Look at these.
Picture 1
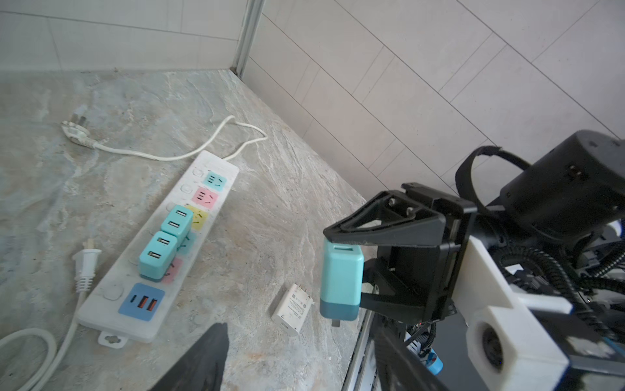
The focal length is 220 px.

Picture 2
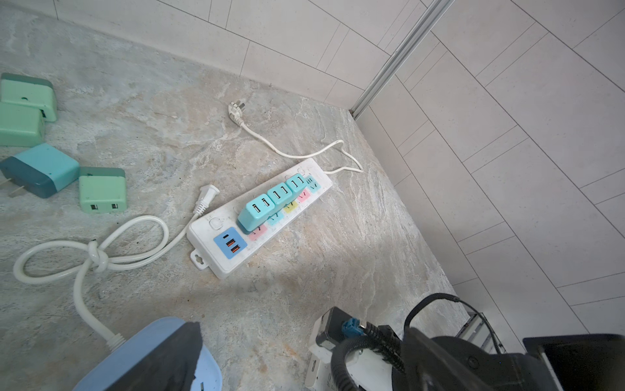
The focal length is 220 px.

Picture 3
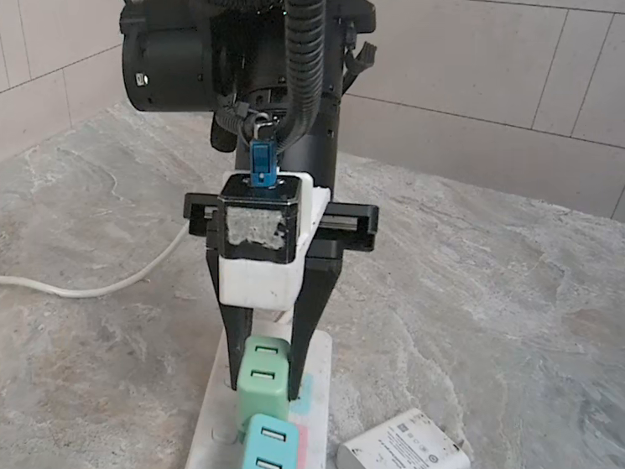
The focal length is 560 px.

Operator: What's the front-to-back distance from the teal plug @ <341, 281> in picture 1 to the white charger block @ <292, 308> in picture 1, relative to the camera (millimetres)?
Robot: Around 189 mm
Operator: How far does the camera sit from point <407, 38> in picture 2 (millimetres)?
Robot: Around 667 mm
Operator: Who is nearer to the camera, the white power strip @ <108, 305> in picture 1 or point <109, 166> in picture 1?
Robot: The white power strip @ <108, 305> in picture 1
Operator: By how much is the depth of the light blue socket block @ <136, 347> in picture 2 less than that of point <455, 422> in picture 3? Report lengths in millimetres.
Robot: 231 mm
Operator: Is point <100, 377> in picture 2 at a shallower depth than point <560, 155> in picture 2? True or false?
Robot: True
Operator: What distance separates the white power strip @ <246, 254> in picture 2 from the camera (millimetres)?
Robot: Around 295 mm
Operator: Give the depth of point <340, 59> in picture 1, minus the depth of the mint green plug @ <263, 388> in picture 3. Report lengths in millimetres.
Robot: 299 mm
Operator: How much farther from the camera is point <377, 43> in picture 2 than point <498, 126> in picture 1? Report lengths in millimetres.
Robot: 133 mm
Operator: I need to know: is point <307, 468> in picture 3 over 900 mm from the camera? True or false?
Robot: False
